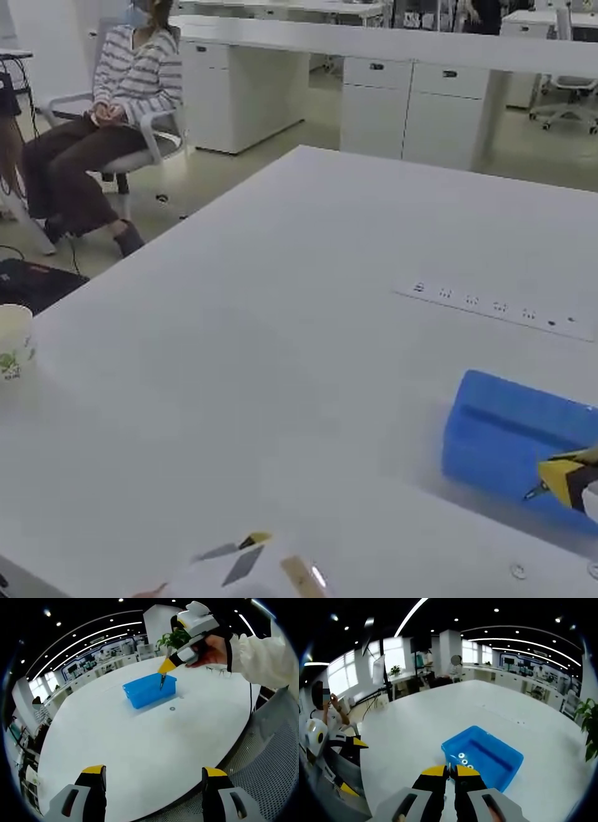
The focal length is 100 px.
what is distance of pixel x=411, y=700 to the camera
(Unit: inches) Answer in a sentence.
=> The camera sees pixel x=411, y=700 at a depth of 23.2 inches.
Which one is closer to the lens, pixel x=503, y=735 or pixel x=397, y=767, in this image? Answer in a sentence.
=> Between pixel x=503, y=735 and pixel x=397, y=767, the one closer to the camera is pixel x=397, y=767.
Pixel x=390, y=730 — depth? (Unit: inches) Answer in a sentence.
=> Pixel x=390, y=730 sits 13.6 inches from the camera.
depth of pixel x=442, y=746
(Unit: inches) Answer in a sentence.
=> From the lens, pixel x=442, y=746 is about 8.5 inches away.
